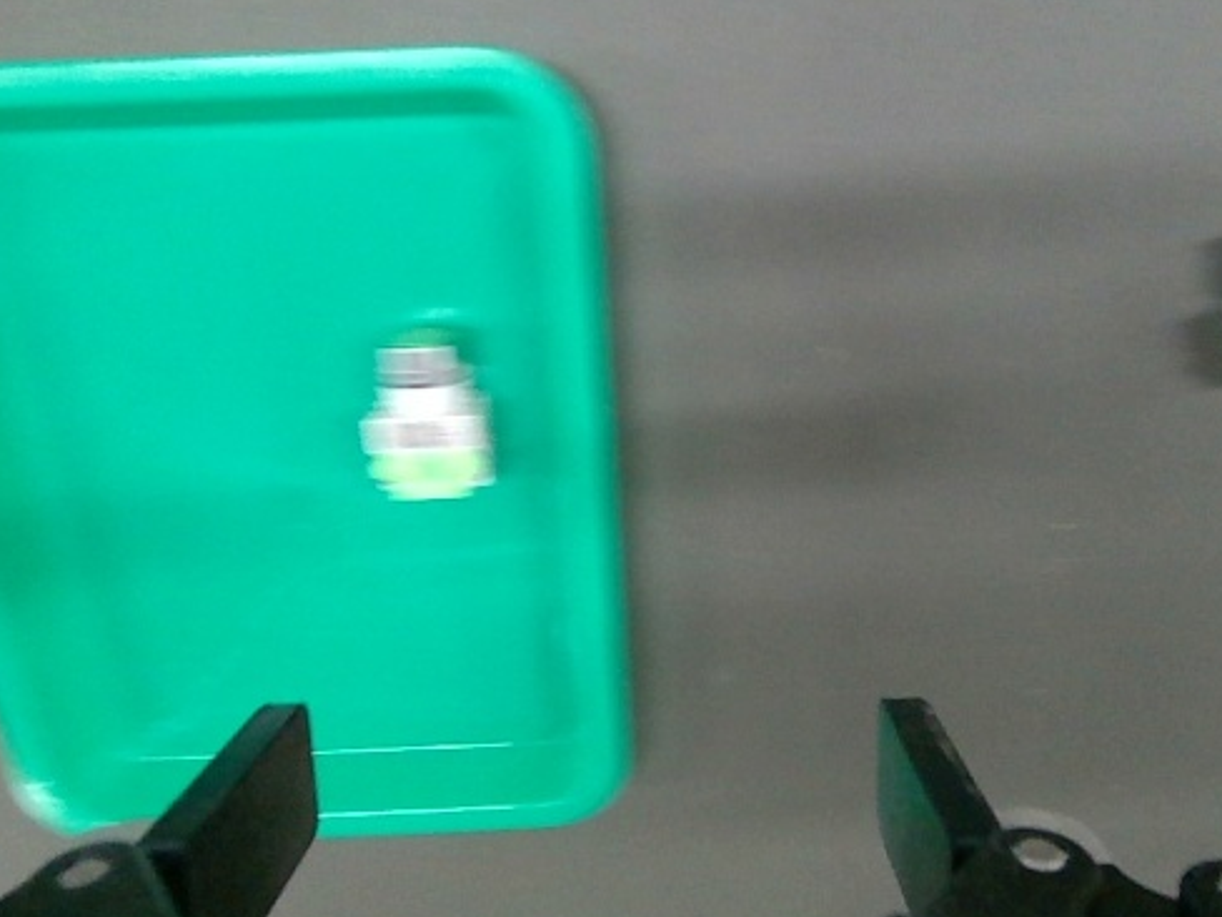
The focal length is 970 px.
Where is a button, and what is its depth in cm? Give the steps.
Position in the image: (429, 419)
Opposite edges: (419, 332), (429, 499)
Size in the image = sqrt((429 - 419)^2 + (499 - 332)^2) = 167 px
Actual size ≈ 6.5 cm
Distance = focal length * actual size / size in the image = 970 * 6.5 / 167 = 37.8 cm
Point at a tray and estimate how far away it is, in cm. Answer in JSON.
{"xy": [106, 341], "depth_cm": 37.9}
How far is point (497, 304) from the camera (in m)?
0.377
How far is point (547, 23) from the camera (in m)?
0.343
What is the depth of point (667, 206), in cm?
36.7
